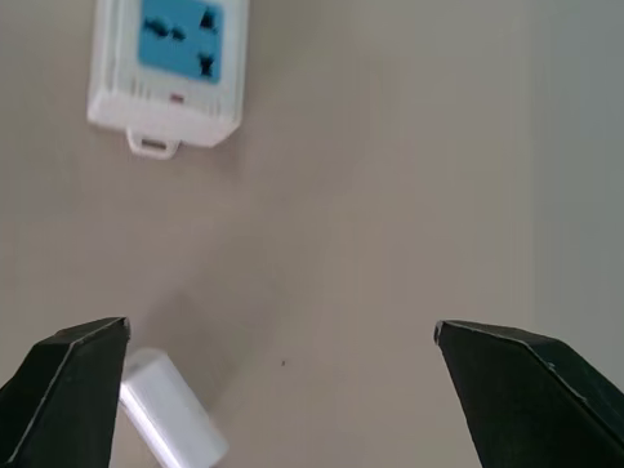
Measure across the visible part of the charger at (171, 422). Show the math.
Real size ≈ 2.4 cm
Edges: (144, 442), (200, 403)
Apparent size = √((200 - 144)² + (442 - 403)²) = 68 px
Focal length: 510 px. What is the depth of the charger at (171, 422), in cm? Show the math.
Distance from the camera = focal length · real size / apparent size = 510 · 2.4 / 68 = 18.0 cm
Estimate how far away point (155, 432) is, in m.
0.182
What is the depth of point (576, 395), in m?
0.067
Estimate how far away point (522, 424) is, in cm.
7.6
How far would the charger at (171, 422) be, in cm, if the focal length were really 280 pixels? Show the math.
Distance from the camera = focal length · real size / apparent size = 280 · 2.4 / 68 = 9.9 cm
